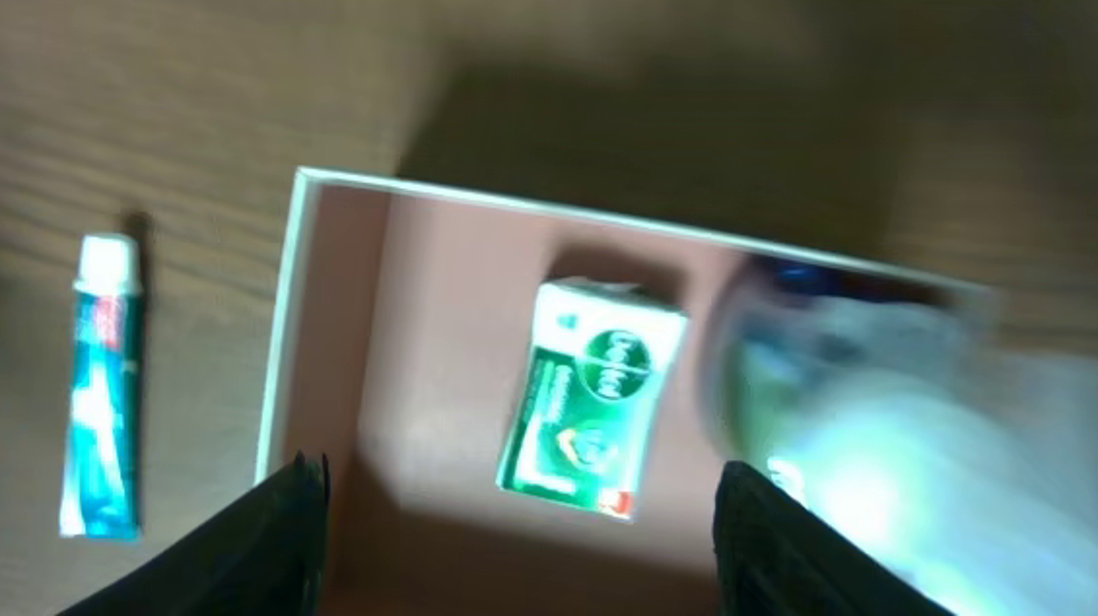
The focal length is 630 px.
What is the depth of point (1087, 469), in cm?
25.9
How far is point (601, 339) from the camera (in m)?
0.238
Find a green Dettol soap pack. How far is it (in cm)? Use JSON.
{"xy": [609, 333], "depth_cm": 23.8}
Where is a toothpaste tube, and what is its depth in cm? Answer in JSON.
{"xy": [100, 513], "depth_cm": 28.9}
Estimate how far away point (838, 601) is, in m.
0.060
